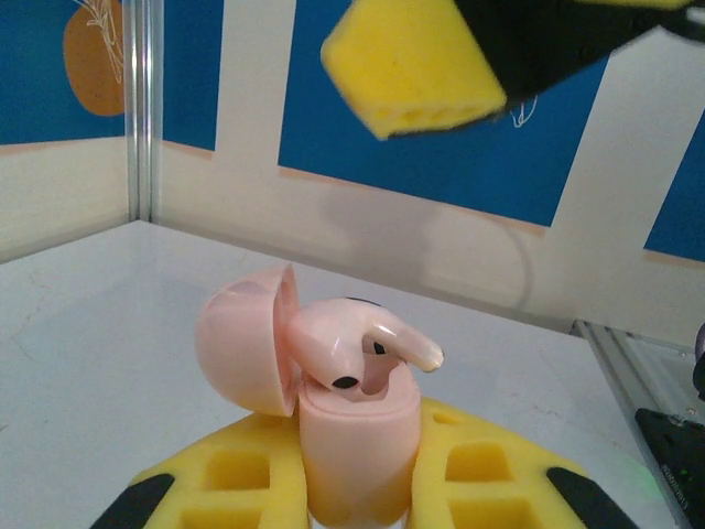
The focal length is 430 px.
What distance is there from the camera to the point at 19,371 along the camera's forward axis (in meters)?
0.35

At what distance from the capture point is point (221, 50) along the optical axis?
65.1cm

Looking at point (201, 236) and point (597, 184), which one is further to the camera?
point (201, 236)

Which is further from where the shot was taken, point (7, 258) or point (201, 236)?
point (201, 236)

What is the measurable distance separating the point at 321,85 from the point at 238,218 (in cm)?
25.3

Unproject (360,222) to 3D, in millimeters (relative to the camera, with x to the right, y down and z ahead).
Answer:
(12, -65, 676)

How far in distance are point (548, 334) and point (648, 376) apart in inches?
4.70

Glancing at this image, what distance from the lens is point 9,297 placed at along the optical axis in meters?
0.44

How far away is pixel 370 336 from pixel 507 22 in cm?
12.3

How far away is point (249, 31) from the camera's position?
63.4cm

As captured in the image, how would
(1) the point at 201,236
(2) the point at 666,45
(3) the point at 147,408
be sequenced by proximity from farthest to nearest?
(1) the point at 201,236 → (2) the point at 666,45 → (3) the point at 147,408

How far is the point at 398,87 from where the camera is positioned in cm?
11.1

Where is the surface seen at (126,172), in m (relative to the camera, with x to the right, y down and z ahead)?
(-0.373, -0.150, 0.708)

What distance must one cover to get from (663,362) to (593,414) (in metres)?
0.21

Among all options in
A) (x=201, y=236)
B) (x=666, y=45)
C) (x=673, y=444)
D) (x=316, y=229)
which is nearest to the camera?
(x=673, y=444)

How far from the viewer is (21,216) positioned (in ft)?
1.80

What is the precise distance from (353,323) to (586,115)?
1.994ft

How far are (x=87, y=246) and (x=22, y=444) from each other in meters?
0.36

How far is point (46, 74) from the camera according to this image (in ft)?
1.77

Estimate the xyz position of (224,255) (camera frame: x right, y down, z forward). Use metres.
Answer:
(-0.189, -0.013, 0.636)

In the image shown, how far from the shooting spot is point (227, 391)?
67mm

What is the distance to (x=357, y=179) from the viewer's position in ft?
2.16

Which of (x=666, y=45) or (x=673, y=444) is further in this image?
(x=666, y=45)
